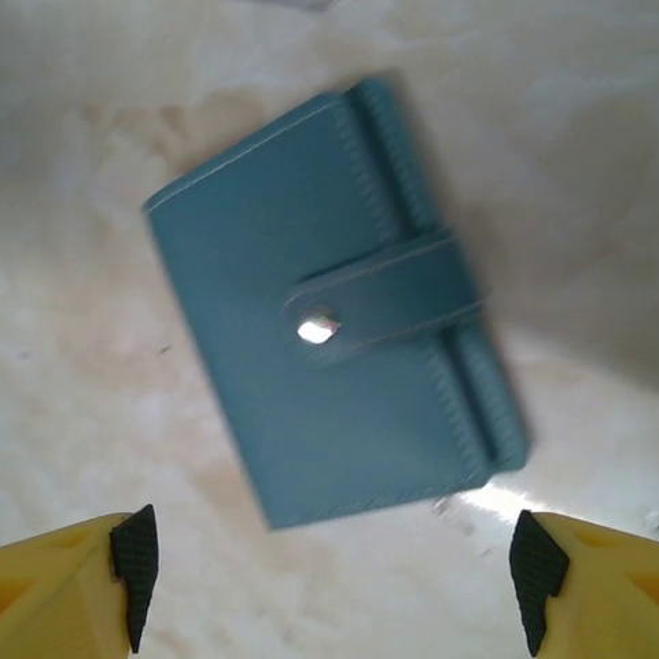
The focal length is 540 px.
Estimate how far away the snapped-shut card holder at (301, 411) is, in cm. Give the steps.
Actual span ≈ 10.6 cm
Edge pixels: (262, 130), (410, 502)
Apparent span = √((410 − 262)² + (502 − 130)²) = 400 px
Distance = focal length × actual span / apparent span = 540 × 10.6 / 400 = 14.3 cm
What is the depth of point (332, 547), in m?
0.169
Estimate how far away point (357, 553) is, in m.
0.165
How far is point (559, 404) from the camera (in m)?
0.131
